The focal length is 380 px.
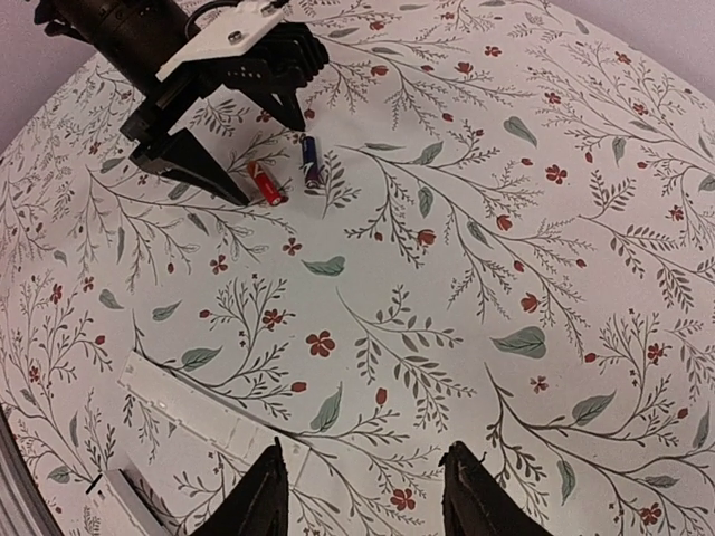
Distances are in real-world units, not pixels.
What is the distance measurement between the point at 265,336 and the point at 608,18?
462 mm

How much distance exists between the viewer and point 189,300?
9.73 inches

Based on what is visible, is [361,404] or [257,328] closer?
[361,404]

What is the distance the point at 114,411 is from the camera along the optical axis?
0.736 feet

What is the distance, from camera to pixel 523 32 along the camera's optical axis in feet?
0.999

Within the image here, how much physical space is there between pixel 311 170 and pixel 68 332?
244 millimetres

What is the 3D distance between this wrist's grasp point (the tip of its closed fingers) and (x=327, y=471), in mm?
124

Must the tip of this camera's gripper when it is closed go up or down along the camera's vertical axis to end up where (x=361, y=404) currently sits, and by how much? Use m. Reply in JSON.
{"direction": "down", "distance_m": 0.027}

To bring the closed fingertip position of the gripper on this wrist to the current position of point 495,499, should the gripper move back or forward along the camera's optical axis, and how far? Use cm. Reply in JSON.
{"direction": "back", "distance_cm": 3.0}

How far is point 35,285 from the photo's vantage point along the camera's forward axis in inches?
10.91

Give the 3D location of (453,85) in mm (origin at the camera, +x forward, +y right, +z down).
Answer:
(286, 78, -149)

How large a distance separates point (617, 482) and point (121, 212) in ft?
1.383

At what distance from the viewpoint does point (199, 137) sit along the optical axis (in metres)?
0.303

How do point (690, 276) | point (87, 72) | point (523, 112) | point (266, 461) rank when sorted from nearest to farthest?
1. point (266, 461)
2. point (690, 276)
3. point (523, 112)
4. point (87, 72)

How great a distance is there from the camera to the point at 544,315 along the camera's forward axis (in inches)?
8.34

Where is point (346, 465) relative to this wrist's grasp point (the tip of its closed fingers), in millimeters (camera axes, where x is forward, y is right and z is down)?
(104, -8, 61)

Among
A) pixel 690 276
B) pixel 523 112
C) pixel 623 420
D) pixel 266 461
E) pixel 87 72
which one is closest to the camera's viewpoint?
pixel 266 461

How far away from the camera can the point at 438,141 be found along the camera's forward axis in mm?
266

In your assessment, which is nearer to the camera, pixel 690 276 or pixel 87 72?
pixel 690 276

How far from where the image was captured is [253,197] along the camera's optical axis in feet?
0.885

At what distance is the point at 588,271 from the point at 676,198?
0.380 feet

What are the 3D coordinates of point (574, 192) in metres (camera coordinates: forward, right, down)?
(0.238, 0.153, -0.052)

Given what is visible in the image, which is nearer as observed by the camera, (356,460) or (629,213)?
(356,460)

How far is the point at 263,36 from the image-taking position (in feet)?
0.487

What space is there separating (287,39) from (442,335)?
0.177 meters

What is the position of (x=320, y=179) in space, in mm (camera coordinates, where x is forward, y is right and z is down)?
(267, -28, -62)

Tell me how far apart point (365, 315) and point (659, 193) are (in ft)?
0.798
